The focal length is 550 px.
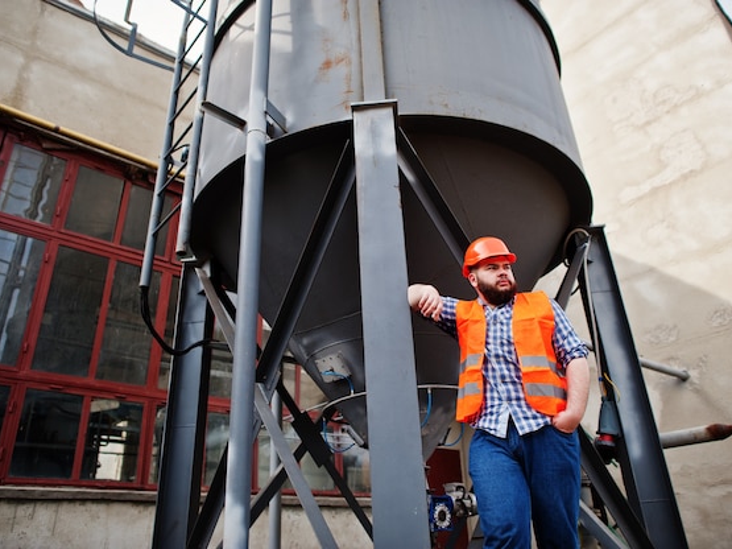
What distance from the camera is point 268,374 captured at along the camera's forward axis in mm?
2699

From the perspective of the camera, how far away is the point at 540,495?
1.92 m

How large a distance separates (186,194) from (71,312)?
3.51 m

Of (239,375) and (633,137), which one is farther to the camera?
(633,137)

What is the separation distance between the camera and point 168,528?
2.99 m

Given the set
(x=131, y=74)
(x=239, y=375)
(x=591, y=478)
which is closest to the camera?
(x=239, y=375)

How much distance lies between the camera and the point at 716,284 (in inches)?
219

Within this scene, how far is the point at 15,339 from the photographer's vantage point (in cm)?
544

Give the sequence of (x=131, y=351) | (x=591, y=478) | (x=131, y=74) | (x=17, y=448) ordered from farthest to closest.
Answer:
(x=131, y=74), (x=131, y=351), (x=17, y=448), (x=591, y=478)

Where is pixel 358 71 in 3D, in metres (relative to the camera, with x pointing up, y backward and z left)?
(0.98, -2.68, 0.04)

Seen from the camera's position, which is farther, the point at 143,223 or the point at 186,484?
the point at 143,223

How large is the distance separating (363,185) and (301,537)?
204 inches

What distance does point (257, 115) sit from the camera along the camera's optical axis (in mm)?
2540

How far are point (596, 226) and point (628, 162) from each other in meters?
4.05

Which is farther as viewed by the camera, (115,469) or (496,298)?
(115,469)

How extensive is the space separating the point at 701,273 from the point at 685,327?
583mm

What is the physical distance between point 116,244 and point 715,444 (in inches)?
261

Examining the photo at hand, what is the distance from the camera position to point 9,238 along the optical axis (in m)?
5.75

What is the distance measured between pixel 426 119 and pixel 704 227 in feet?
15.1

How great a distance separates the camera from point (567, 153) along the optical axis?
301 cm

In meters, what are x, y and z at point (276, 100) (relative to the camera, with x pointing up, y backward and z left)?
(0.88, -2.79, 0.45)

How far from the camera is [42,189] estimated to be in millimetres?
6164

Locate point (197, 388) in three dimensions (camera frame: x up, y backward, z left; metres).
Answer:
(-0.67, -3.27, 1.00)
